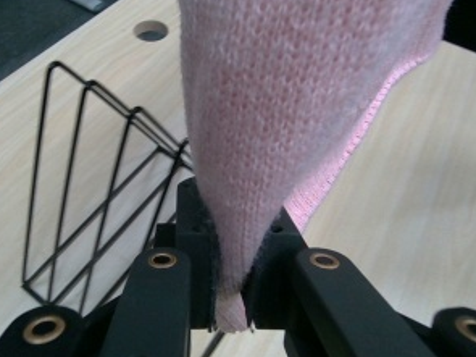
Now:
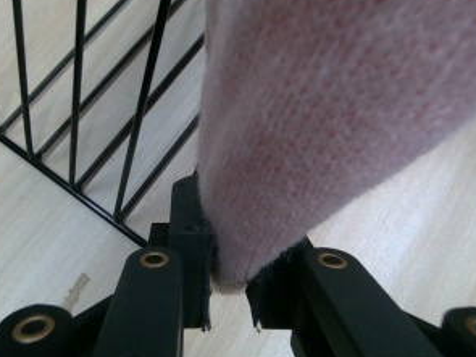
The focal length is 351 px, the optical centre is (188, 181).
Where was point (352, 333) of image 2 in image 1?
on the gripper
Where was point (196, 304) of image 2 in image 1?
on the gripper
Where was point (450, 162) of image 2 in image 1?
hidden
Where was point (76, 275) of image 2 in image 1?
out of view
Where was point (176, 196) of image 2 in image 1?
on the gripper
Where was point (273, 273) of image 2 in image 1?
on the gripper
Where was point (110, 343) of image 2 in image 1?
on the gripper
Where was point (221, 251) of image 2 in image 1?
on the gripper
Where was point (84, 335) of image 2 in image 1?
on the gripper
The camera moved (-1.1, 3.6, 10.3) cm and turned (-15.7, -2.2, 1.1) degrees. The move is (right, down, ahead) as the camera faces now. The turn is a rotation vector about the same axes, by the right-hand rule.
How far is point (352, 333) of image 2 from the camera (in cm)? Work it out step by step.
Match in image 1: it moves with the camera, so can't triangulate
Depth by eye ≈ 5.2 cm
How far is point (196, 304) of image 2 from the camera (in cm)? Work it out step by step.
Match in image 1: it moves with the camera, so can't triangulate
Depth by eye ≈ 8.2 cm
